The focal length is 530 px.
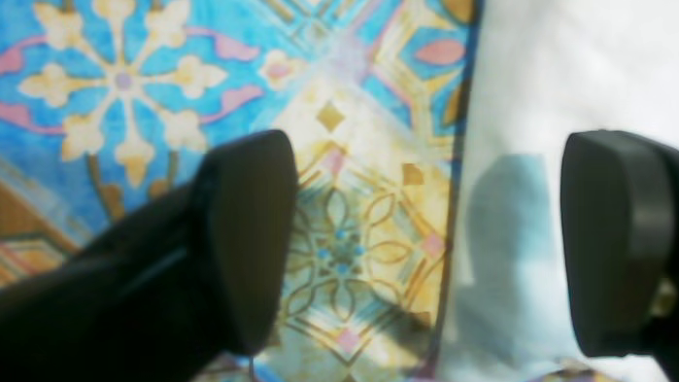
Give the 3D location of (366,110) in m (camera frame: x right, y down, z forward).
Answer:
(0.010, -0.027, 0.177)

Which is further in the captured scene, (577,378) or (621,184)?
(577,378)

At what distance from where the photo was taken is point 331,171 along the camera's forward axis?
0.181m

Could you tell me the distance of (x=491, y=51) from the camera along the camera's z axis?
0.165 metres

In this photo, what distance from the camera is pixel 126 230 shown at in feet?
0.281

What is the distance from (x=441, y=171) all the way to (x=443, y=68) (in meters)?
0.034

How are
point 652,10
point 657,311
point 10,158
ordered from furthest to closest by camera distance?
point 10,158
point 652,10
point 657,311

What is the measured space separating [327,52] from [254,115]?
0.031 meters

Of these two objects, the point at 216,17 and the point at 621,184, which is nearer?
the point at 621,184

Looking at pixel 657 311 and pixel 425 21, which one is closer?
pixel 657 311

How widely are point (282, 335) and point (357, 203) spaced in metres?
0.053

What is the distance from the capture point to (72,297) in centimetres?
7.0

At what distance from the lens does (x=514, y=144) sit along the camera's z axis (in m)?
0.163

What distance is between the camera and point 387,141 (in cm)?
17.8

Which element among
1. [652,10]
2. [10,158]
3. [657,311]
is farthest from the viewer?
[10,158]

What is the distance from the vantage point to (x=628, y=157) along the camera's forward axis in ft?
0.249

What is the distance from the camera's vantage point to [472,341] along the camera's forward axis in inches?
6.93

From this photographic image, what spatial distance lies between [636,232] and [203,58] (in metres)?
0.148

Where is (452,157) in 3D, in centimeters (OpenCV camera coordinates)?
(3.8, -1.1, 17.6)

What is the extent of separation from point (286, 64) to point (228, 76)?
0.019 m

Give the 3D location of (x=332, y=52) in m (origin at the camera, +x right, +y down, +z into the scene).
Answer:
(-0.001, -0.045, 0.176)

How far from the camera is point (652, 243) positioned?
7.1cm

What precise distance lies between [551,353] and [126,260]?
139mm
